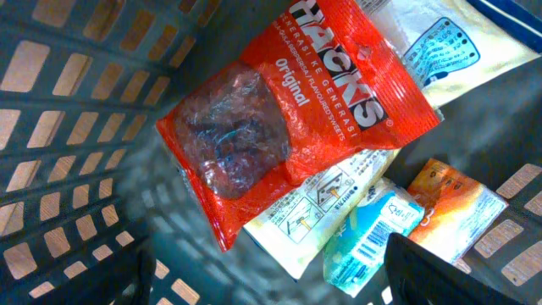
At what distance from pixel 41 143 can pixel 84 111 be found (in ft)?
0.09

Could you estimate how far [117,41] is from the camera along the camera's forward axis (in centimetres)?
15.3

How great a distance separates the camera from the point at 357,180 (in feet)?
0.60

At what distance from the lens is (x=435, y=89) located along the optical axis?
17.1 cm

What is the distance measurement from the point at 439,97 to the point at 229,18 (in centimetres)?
16.1

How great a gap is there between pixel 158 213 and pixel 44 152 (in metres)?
0.11

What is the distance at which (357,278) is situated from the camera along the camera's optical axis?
173 mm

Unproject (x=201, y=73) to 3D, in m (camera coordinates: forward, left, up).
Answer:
(0.225, 0.058, 0.065)

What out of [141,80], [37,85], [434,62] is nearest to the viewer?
[37,85]

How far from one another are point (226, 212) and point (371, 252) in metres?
0.09

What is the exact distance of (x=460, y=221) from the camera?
0.16 meters

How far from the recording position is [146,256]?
89 millimetres

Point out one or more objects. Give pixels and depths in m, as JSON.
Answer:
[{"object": "white packet", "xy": [295, 229], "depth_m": 0.201}]

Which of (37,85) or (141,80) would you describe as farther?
(141,80)

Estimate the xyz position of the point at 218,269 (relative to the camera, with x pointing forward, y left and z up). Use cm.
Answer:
(25.5, 5.0, -10.8)

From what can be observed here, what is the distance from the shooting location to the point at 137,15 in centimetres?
15.2

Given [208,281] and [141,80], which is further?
[208,281]

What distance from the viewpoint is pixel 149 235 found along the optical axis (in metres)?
0.26
